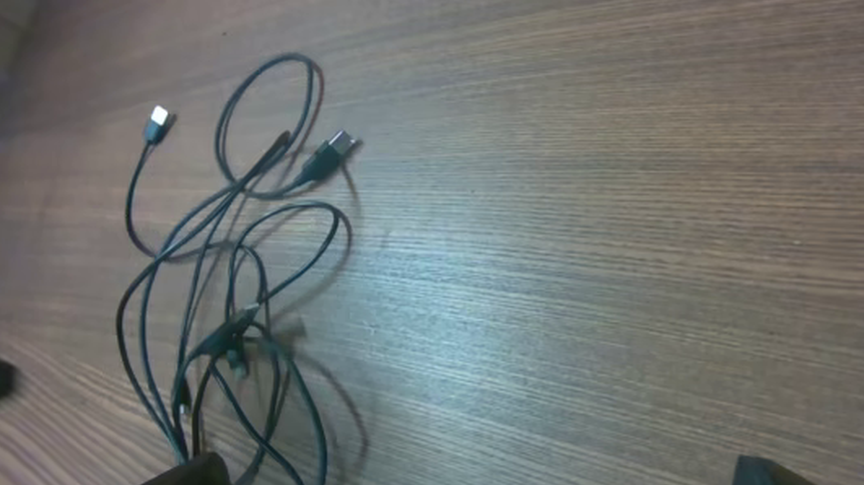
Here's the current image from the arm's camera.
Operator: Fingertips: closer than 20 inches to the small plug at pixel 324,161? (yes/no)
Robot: Yes
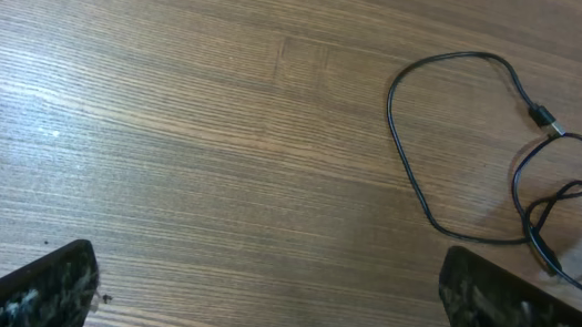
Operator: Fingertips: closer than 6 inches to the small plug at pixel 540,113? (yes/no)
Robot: No
